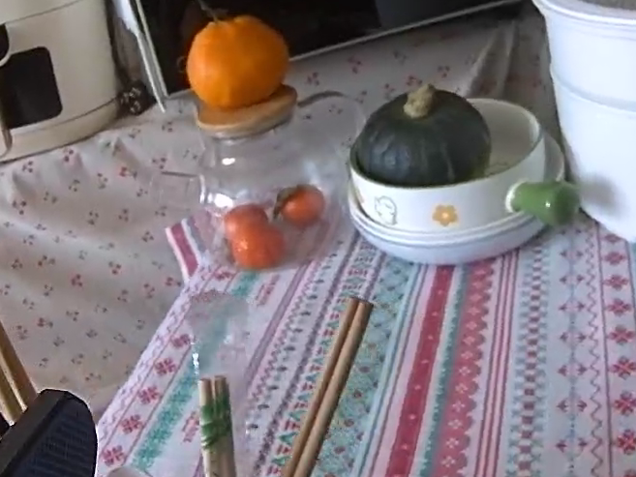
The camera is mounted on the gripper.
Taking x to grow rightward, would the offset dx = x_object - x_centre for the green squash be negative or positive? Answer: Positive
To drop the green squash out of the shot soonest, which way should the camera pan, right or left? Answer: Left
